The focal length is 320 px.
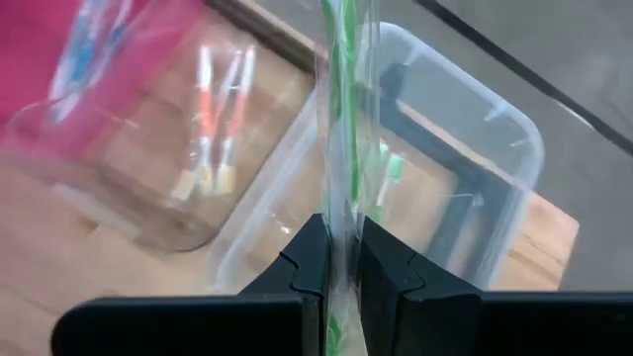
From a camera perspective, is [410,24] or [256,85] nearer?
[256,85]

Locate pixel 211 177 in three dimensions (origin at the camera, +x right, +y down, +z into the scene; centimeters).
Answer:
(-10.9, 0.2, 33.9)

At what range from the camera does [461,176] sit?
0.41 m

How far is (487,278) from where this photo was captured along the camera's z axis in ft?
1.28

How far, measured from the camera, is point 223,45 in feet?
1.23

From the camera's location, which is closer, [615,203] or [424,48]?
[424,48]

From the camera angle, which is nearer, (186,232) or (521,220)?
(186,232)

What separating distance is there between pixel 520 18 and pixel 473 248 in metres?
1.73

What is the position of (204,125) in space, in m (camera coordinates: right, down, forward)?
(-0.119, -0.054, 0.346)

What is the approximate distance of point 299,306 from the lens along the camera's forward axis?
35mm

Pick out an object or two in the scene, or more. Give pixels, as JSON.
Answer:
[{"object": "wrapped green toothbrush", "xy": [341, 213]}]

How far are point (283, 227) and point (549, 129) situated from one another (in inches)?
65.28

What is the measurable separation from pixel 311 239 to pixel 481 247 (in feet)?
1.26

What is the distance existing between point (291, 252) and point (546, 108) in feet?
6.15

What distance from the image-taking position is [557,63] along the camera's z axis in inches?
63.24

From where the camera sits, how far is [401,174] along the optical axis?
0.40 m

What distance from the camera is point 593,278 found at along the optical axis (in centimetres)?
140.8

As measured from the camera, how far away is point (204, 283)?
1.092 ft
